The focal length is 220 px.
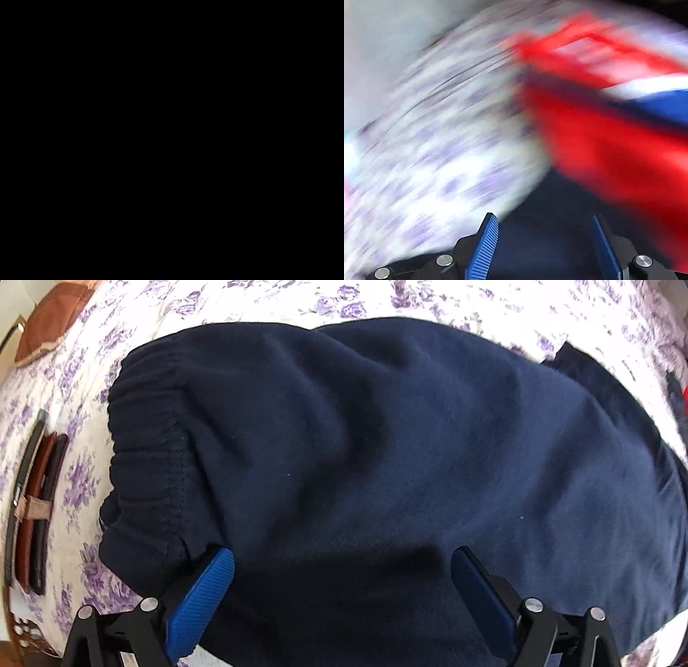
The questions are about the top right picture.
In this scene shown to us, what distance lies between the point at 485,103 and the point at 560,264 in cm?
37.2

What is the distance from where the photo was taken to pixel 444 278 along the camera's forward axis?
67mm

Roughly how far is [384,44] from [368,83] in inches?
6.70

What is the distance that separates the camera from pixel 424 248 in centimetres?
30.7

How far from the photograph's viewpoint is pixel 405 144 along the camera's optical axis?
1.962 ft

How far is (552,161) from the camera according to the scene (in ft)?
0.946

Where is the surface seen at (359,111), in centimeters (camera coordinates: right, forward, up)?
(-64.7, 74.0, 13.2)

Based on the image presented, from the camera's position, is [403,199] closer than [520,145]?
No

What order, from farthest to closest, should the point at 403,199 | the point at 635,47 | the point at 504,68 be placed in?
1. the point at 504,68
2. the point at 403,199
3. the point at 635,47

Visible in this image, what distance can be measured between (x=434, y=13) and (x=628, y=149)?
26.46 inches

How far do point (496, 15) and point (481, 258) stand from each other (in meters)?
0.684

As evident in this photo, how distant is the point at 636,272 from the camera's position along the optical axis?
0.063 meters

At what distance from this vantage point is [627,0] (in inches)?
16.83

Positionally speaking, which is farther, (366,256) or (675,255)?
(366,256)

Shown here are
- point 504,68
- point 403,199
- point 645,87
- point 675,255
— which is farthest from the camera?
point 504,68

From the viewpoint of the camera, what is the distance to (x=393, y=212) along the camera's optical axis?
0.421 meters

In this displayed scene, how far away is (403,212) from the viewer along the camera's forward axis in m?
0.397

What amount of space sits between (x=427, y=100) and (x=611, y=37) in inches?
21.45

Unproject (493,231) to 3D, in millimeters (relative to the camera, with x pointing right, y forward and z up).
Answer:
(-13, 110, -48)

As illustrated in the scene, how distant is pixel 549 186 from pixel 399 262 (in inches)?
11.98

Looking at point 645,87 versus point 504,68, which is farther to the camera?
point 504,68

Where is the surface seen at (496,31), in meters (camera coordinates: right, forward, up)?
(-0.067, 0.610, 0.323)

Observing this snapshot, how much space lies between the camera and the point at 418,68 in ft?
2.169
